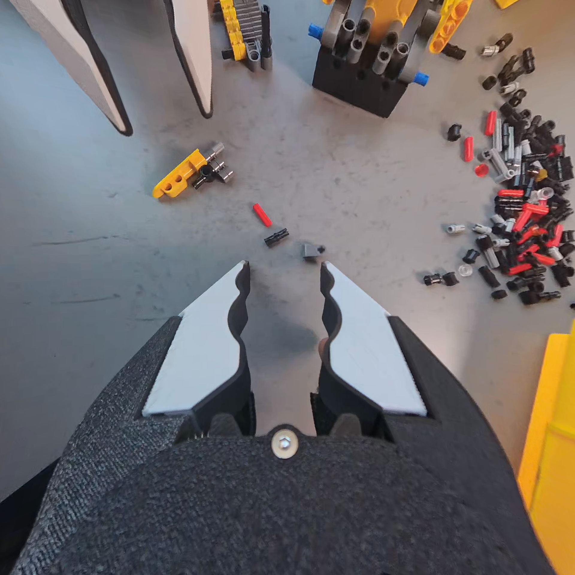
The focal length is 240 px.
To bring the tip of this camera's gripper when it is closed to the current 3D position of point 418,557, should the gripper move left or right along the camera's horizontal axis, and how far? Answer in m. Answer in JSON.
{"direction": "right", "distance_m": 0.021}

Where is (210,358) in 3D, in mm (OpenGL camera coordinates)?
(-24, -22, -75)

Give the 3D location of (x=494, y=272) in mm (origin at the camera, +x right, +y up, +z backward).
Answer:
(144, 10, -168)

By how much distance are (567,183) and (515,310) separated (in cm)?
10.2

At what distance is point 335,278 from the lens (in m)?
0.116

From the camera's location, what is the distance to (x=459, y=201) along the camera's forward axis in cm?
16.9

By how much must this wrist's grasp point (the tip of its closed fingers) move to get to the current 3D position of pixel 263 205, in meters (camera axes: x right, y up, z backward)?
(-0.016, 0.039, -0.005)

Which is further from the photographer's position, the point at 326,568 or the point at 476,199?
the point at 476,199

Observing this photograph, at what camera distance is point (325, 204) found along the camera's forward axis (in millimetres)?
161

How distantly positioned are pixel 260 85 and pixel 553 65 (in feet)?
0.715

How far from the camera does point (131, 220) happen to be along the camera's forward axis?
5.94 inches

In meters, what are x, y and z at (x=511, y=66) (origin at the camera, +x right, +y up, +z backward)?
(0.159, 0.156, -0.170)

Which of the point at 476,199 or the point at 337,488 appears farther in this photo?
the point at 476,199

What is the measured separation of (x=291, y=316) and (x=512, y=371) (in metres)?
0.157

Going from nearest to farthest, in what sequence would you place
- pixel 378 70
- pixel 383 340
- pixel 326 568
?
pixel 326 568
pixel 383 340
pixel 378 70

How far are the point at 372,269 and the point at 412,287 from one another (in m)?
0.030

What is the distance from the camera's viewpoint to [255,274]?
0.156m

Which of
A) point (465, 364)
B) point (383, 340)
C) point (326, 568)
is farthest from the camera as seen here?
point (465, 364)

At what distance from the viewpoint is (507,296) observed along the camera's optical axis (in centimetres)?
16.0

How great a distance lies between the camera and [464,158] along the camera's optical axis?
0.170 metres

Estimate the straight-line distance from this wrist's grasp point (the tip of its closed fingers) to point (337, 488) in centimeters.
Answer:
12.0

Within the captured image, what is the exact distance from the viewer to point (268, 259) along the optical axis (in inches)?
6.17

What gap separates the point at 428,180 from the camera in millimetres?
168

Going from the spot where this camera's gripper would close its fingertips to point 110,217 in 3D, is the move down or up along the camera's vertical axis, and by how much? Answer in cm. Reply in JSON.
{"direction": "up", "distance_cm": 2.9}

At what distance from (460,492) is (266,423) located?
0.123m

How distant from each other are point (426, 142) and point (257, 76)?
12.4 centimetres
